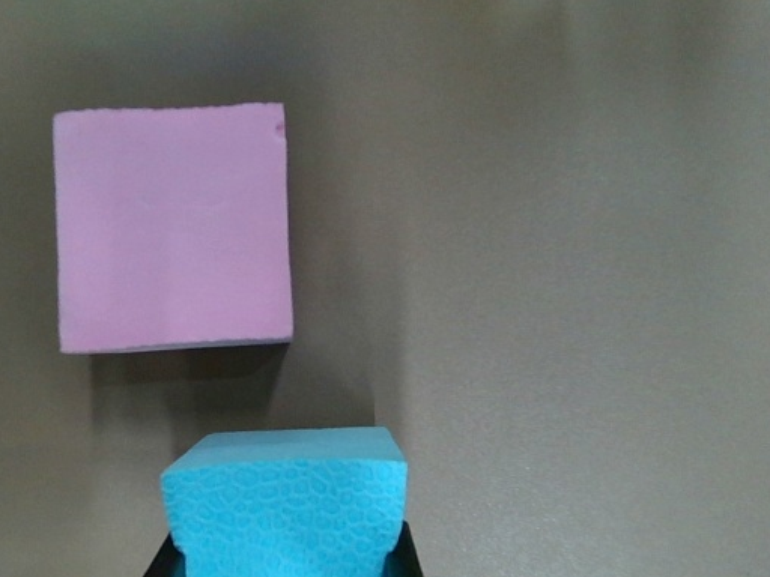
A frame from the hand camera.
Is the width of the pink foam cube at column 170, row 196 smaller than 100 mm? Write 1 for yes and 0 for no.
Answer:
1
Using the light blue block at column 284, row 516 as the anchor, which vertical direction in the image is the pink foam cube at column 170, row 196? Answer up or down.
Answer:
Up.
